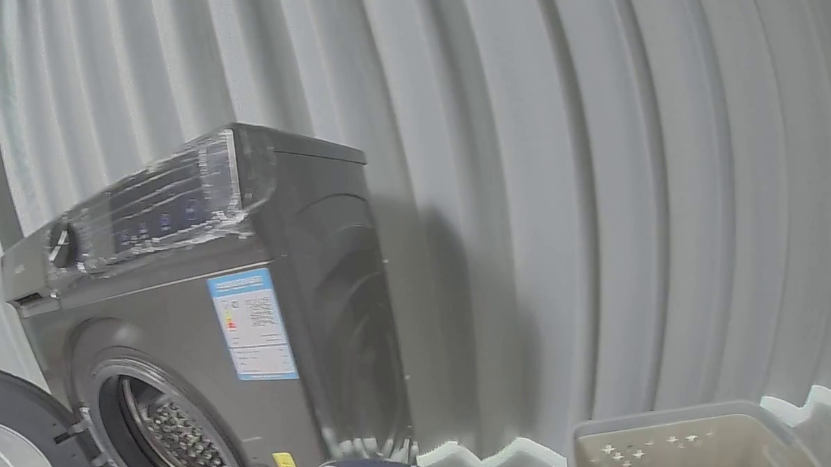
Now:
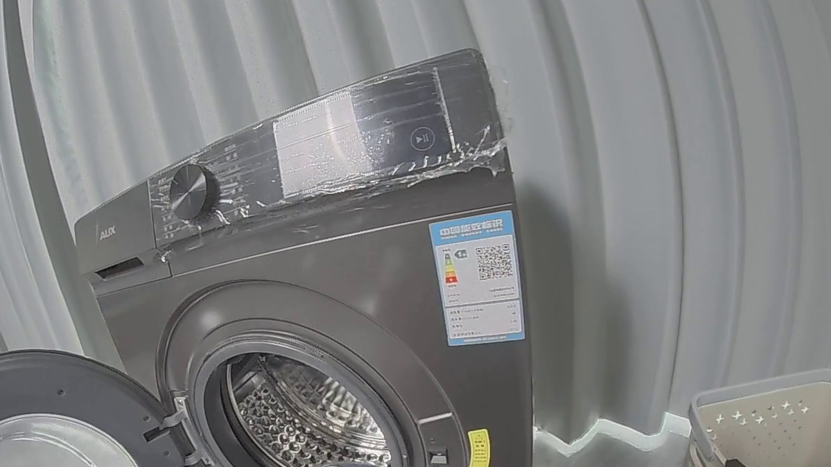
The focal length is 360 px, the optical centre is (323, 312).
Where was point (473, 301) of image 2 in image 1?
[250, 344]
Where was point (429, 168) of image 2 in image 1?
[197, 234]
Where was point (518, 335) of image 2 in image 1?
[291, 374]
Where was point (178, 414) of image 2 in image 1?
[84, 422]
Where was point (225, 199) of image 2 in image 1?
[82, 253]
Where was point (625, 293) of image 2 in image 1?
[534, 313]
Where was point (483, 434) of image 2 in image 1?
[286, 457]
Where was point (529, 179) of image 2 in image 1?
[432, 202]
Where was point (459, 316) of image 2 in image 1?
[242, 356]
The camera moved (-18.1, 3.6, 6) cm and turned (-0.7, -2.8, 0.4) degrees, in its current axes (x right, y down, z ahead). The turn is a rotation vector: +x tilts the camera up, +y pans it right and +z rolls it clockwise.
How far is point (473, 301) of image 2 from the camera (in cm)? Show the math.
In image 1: (250, 344)
Lens distortion: small
Without the rotation = (250, 344) rotated by (0.7, 2.8, -0.4) degrees = (268, 340)
Disparity in x = 268 - 473 = -205 px
Pixels from centre = 268 - 323 = -55 px
Depth = (focal length × move right - pixels from centre × move ahead) / disparity = (360 × (-18.1) - (-55) × 6) / (-205) = (-6516 - (-330)) / (-205) = -6186 / (-205) = 30.2 cm
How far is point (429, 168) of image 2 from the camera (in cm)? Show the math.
In image 1: (197, 234)
Lens distortion: too large to triangulate
Depth ≈ 25.9 cm
